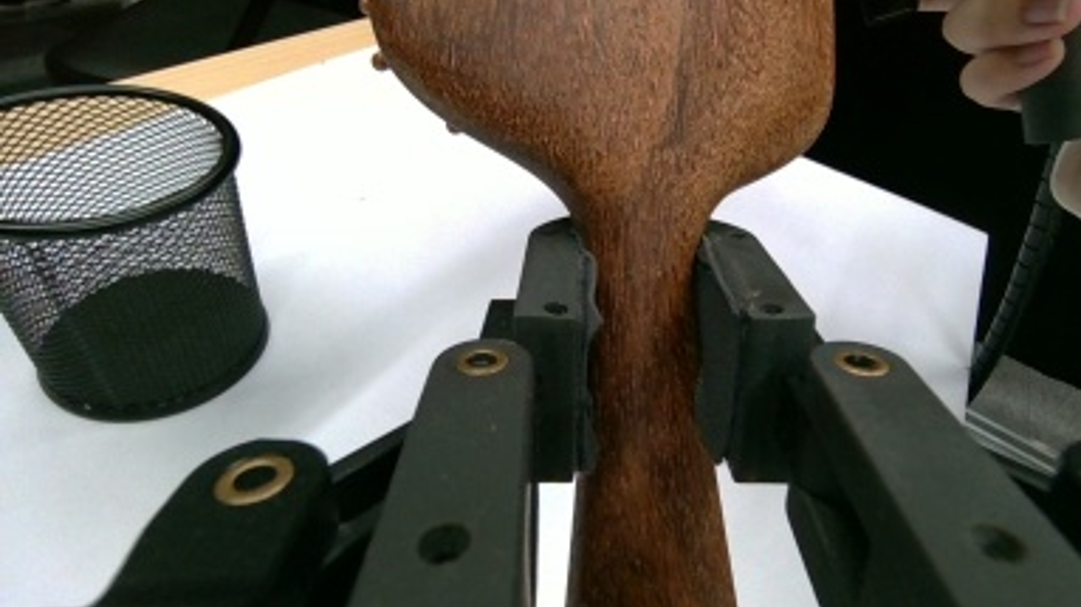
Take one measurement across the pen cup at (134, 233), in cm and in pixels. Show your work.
True size ≈ 12.7 cm
Opposite edges: (134, 88), (134, 419)
Size in the image = 419 - 88 = 331 px
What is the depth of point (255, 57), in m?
0.510
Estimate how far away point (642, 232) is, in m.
0.092
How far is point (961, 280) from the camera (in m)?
0.426
